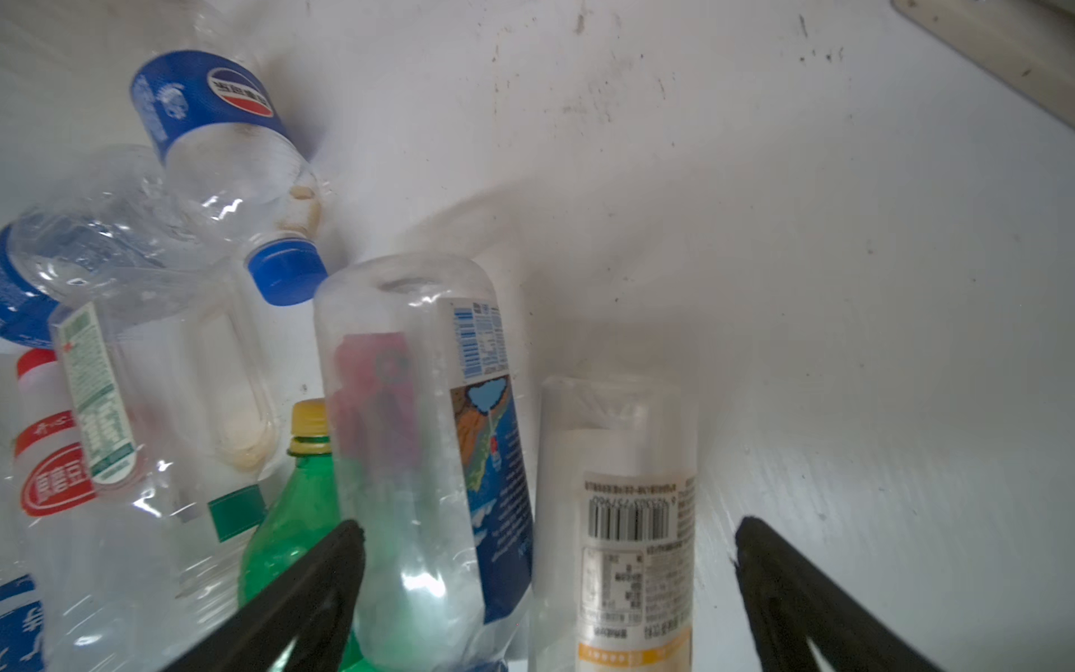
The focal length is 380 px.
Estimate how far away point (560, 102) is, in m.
0.190
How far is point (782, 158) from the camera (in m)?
0.163
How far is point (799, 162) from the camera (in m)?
0.161
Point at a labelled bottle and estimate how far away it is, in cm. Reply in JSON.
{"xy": [431, 474], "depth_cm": 13.5}
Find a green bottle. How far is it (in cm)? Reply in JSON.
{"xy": [304, 514], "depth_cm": 16.2}
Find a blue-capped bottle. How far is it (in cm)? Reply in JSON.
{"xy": [241, 178], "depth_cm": 18.1}
